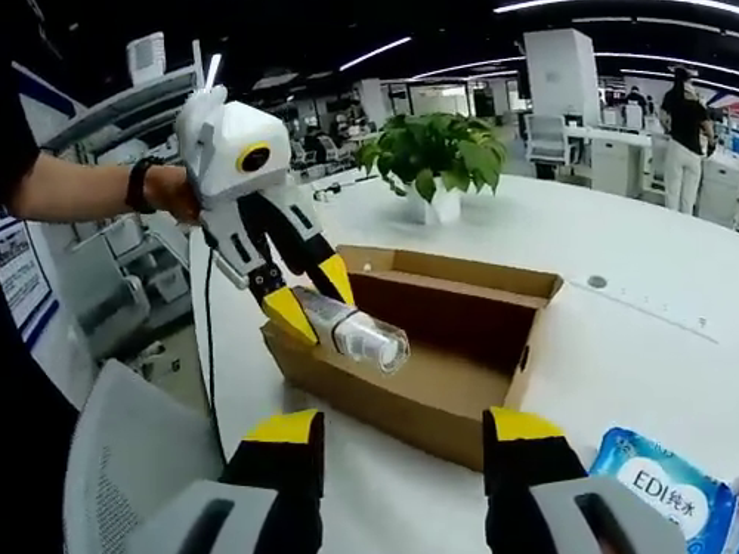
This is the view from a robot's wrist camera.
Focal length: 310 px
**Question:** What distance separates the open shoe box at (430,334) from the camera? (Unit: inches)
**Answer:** 16.4 inches.

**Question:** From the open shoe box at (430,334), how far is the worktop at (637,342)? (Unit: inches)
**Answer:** That's roughly 11.7 inches.

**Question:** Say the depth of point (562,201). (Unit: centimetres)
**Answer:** About 76.9 centimetres.

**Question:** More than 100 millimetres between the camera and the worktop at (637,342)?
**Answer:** yes

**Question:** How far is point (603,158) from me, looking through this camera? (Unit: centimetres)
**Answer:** About 217.5 centimetres.

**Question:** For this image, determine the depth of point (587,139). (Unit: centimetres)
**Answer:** Around 248.6 centimetres.

